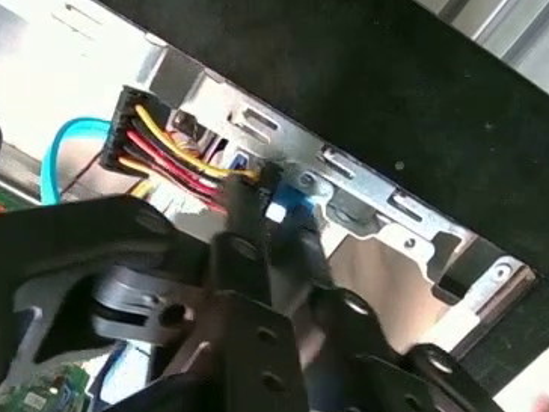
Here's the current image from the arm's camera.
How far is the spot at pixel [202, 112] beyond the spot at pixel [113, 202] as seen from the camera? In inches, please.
About 1.4 inches further away.

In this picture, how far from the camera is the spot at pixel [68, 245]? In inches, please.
It's about 3.7 inches away.

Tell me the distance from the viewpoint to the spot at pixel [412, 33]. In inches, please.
Maybe 5.3 inches.

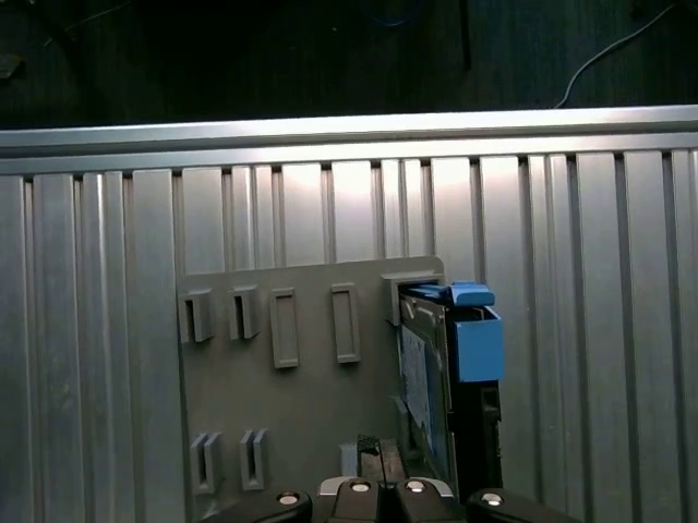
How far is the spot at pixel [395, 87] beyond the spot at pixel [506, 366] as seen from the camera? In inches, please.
About 33.8 inches further away.

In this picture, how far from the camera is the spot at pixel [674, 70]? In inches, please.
It's about 48.3 inches away.

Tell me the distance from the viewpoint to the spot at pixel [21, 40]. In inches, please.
Maybe 47.0 inches.

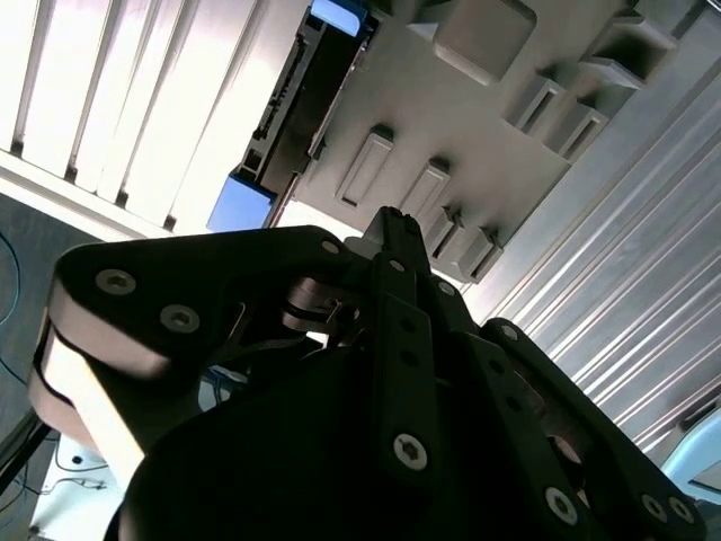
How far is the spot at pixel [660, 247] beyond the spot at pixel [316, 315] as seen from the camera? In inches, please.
About 9.8 inches further away.

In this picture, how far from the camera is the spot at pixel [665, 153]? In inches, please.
It's about 12.8 inches away.

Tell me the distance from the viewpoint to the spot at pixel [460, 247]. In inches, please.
Maybe 14.0 inches.

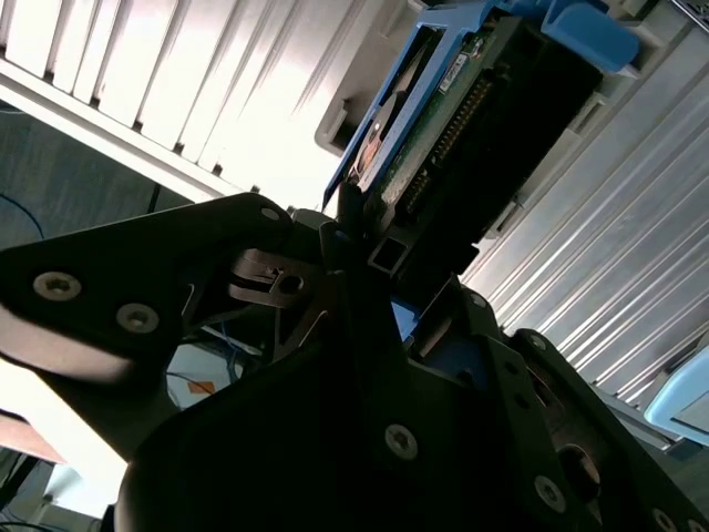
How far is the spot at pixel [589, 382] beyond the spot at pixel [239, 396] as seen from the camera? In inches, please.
About 18.9 inches further away.

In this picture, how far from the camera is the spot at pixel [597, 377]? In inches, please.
It's about 21.6 inches away.

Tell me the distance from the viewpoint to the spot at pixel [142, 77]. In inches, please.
Maybe 14.9 inches.

